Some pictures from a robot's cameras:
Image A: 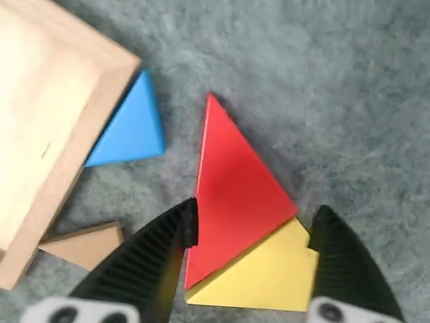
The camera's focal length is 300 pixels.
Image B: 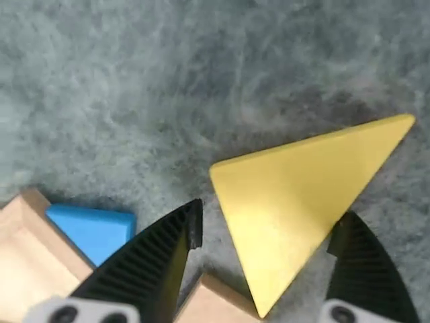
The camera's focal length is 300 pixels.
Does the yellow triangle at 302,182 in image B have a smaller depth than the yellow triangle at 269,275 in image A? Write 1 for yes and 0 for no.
1
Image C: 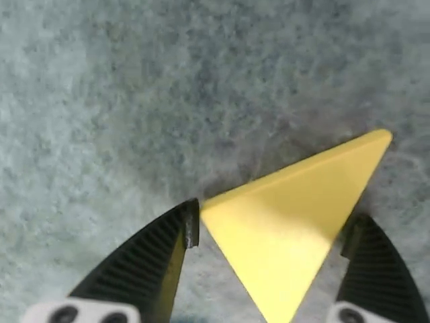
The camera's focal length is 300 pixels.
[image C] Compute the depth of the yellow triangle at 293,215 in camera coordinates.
Approximately 10.8 centimeters.
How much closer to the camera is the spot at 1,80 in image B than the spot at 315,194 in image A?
3.0 centimeters.
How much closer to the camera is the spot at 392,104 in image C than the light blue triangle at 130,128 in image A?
2.7 centimeters.
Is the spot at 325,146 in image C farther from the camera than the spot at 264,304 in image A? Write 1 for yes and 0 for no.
0
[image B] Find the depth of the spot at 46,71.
Approximately 11.4 centimeters.
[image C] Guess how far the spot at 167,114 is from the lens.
Approximately 10.8 centimeters.
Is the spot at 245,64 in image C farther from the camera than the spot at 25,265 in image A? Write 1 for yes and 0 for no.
0
